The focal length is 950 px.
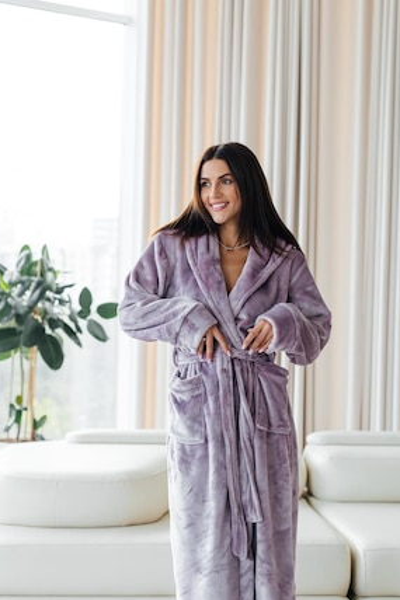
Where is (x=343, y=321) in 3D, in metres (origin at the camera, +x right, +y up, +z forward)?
(0.76, -0.12, 5.08)

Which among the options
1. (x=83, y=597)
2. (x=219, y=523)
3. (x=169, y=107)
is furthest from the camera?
(x=169, y=107)

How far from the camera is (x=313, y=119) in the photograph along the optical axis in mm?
5014

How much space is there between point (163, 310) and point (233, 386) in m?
0.24

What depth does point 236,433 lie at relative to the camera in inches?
84.7

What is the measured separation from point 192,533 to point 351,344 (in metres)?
2.97

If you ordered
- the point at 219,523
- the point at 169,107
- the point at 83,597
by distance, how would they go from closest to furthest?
the point at 219,523 → the point at 83,597 → the point at 169,107

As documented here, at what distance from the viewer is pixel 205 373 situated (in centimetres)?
219

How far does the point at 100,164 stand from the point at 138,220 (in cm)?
51

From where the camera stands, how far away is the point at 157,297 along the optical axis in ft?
7.47

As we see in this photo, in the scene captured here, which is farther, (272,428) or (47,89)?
(47,89)

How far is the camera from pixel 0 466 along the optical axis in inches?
106

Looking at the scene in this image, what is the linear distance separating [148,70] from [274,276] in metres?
3.00

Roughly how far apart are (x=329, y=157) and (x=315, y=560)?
2.99 meters

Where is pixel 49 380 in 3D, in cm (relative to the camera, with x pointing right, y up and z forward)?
(-83, -45, 528)

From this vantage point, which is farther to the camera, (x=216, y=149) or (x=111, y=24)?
(x=111, y=24)

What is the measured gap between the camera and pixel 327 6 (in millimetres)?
5056

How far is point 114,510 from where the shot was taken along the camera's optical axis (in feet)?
8.45

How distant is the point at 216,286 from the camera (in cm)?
223

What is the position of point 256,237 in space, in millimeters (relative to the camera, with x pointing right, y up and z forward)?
(134, 149, 2292)

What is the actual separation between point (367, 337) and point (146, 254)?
2890 millimetres

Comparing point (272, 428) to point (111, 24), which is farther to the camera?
point (111, 24)

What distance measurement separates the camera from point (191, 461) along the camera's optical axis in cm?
215
